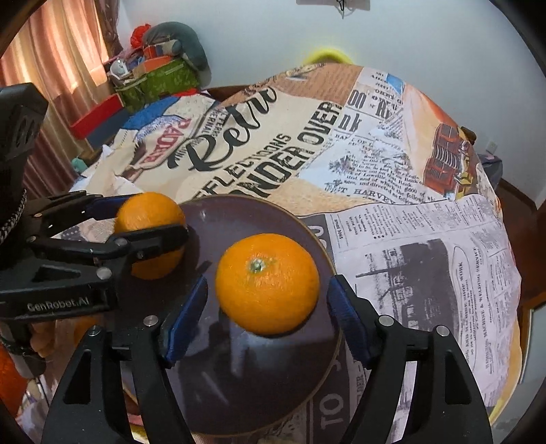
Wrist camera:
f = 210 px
### what depth is the dark round plate near 259,219 at
I need it in centimeters.
Around 16.9 cm

### If I'm looking through this camera, how far away is the cloth-covered table near 410,239? I need it in centimeters.
Around 15.6 cm

### Nearer to camera: the spot at pixel 281,310, or the spot at pixel 296,186?
The spot at pixel 281,310

### Please report the distance between the lens and the spot at pixel 336,197. I need it in centimeters.
Around 21.0 cm

### The spot at pixel 393,122 — depth? I need it in centimeters.
Around 30.5 cm

### Work out how far the spot at pixel 300,222 is from the camera's viewpoint. I need it in centimeters.
Around 16.3 cm

### How far back from the lens is the spot at pixel 149,333? I need it in centimeters.
Around 6.3 cm

### From this vantage point, how far off is the spot at pixel 358,77? I need it in centimeters.
Around 35.4 cm

